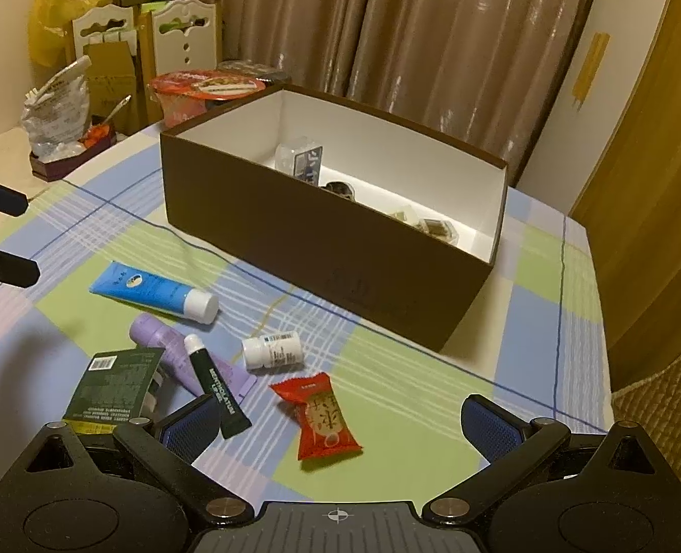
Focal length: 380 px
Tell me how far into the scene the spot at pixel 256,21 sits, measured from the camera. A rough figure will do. 141 cm.
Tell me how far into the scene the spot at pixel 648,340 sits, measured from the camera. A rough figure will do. 70 cm.
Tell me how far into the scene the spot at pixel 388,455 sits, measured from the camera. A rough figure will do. 27 cm.
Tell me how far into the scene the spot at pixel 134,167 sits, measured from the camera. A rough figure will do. 49 cm.
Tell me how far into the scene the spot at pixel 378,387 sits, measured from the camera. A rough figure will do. 31 cm.
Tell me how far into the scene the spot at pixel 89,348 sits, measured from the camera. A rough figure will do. 28 cm.
